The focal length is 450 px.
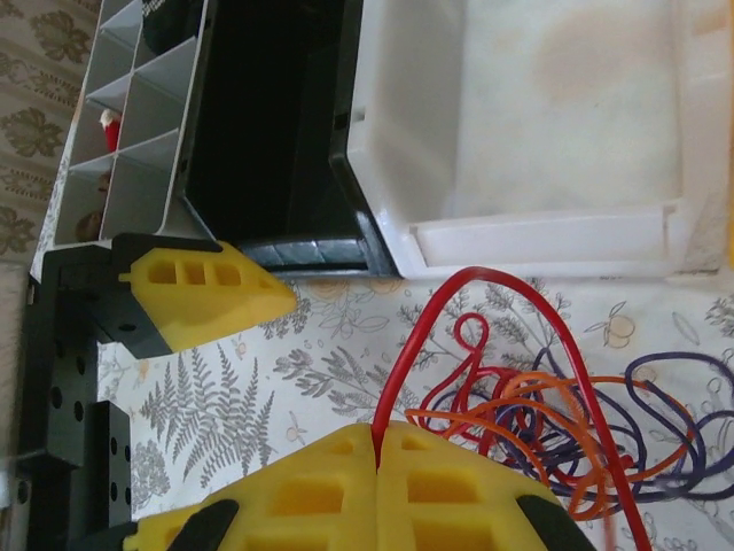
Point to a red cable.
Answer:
(482,278)

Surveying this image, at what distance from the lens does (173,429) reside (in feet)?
1.114

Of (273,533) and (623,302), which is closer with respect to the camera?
(273,533)

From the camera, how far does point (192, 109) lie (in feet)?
0.833

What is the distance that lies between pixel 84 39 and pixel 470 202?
695 mm

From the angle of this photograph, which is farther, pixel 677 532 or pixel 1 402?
pixel 677 532

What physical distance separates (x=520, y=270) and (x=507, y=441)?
2.86 inches

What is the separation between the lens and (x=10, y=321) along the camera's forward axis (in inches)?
5.43

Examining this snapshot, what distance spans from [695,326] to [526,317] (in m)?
0.063

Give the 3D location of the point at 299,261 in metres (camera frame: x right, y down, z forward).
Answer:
(-0.038, -0.008, 0.245)

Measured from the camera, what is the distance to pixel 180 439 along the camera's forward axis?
13.06 inches

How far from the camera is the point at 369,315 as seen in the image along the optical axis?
254 millimetres

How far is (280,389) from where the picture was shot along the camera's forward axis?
284mm

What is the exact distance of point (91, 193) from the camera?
35.3cm

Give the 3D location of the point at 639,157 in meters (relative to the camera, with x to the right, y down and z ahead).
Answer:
(0.113, -0.049, 0.186)

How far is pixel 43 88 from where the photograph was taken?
0.615 meters

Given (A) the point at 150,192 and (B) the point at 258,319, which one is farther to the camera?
(A) the point at 150,192

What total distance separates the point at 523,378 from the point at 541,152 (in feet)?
0.346
